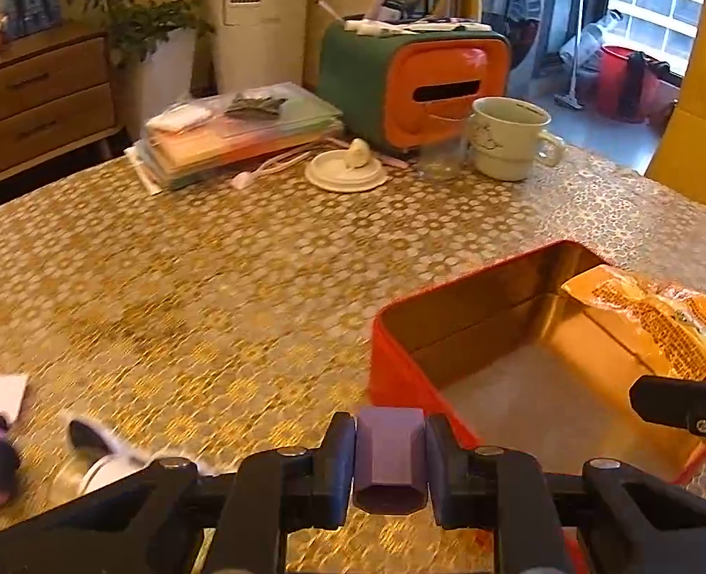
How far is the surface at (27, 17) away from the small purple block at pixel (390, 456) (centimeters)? 184.9
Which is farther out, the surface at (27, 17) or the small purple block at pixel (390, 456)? surface at (27, 17)
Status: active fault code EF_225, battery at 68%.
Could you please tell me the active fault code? The active fault code is EF_225.
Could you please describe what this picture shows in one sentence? A gripper is over a table with a shiny floral-patterned cover, which holds an open red box, a mug, a stack of folders and other household items.
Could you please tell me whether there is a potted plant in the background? Yes, there is.
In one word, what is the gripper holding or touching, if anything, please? Block
